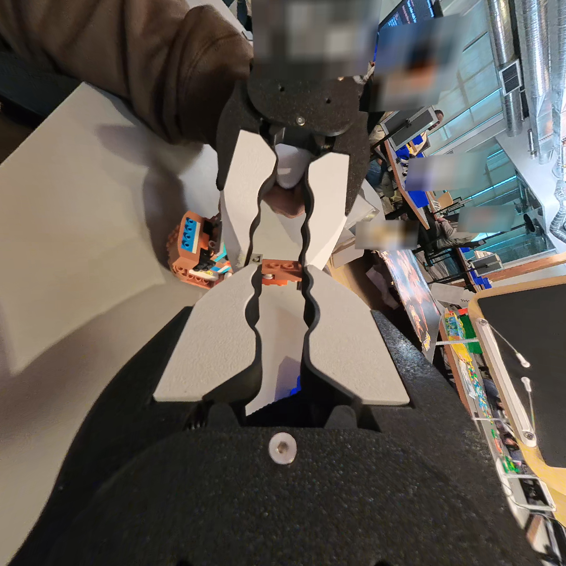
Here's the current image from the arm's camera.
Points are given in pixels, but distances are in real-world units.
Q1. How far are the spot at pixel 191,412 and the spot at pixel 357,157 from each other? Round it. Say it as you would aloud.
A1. seventeen centimetres

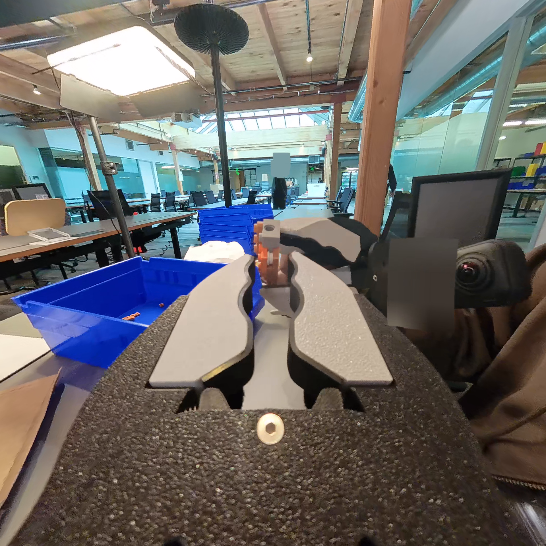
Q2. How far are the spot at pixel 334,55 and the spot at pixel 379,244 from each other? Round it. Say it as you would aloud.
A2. six hundred twelve centimetres

